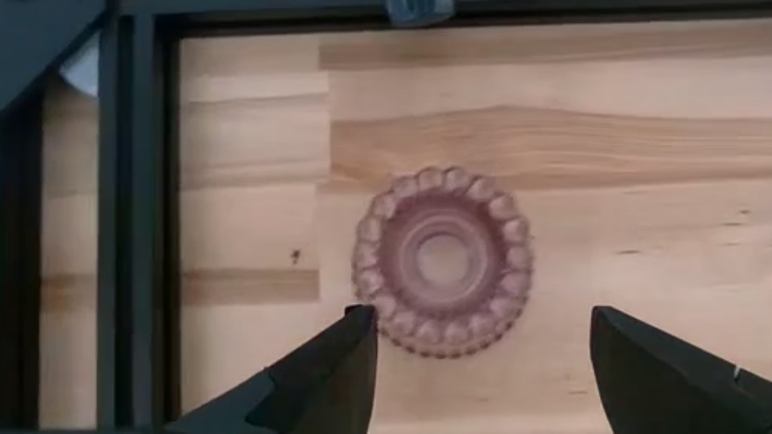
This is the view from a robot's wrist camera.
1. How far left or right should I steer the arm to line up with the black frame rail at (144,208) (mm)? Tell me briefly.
I'd say 119 mm to the left.
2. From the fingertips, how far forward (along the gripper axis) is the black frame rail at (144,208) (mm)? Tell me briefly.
Looks like 79 mm.
